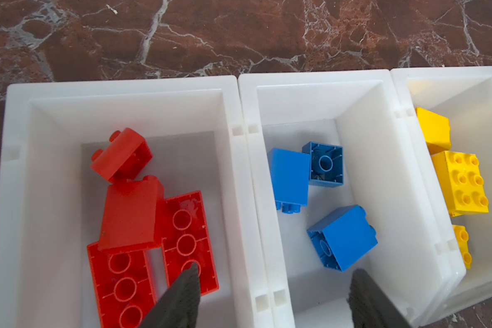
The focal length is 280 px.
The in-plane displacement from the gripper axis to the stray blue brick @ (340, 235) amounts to 2.1 inches right and 3.1 inches down.
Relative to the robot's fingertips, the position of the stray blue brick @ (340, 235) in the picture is higher.
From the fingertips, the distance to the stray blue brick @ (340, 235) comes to 5.3 inches.
